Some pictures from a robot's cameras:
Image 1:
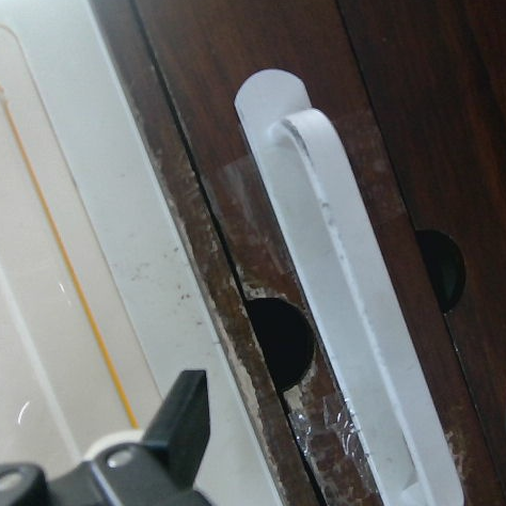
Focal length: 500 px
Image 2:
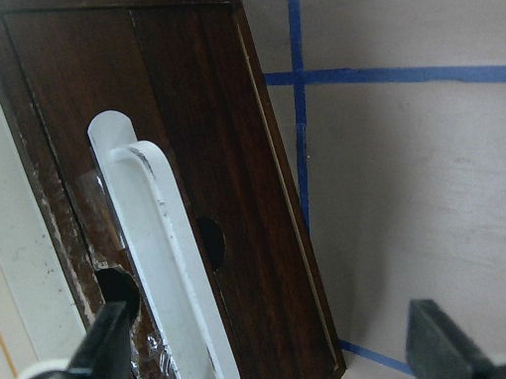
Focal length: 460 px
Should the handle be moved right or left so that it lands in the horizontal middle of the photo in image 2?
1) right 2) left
1) right
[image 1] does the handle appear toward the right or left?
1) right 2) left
1) right
